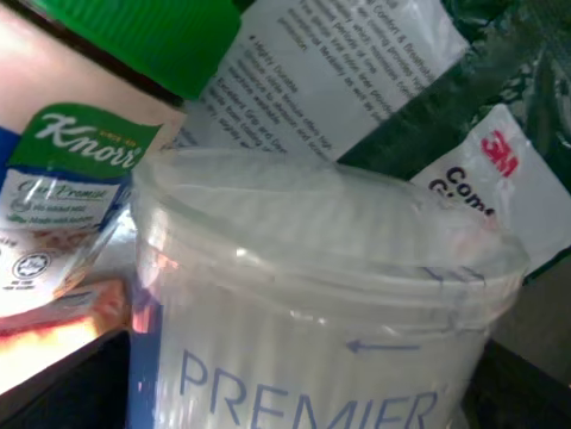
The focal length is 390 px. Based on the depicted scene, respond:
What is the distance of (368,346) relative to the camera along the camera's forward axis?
60mm

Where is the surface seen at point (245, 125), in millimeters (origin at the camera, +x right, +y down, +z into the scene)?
(-12, -26, 115)

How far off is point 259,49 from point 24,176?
6.9 centimetres

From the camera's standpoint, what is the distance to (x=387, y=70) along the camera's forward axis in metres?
0.112

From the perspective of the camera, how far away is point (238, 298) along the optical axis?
58mm

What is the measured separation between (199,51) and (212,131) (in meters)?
0.041

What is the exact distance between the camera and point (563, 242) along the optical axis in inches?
5.21

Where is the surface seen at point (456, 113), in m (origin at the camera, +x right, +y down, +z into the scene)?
(0.052, -0.031, 0.116)

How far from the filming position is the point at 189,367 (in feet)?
0.204

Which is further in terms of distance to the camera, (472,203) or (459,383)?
(472,203)

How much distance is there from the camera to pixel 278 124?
115mm

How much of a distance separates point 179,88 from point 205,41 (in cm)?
1.0

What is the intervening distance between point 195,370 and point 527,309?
0.435ft

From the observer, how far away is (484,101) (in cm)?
11.6

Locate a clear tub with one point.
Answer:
(318, 297)

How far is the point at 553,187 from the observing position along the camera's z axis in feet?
0.411

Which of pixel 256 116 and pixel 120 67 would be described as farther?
pixel 256 116
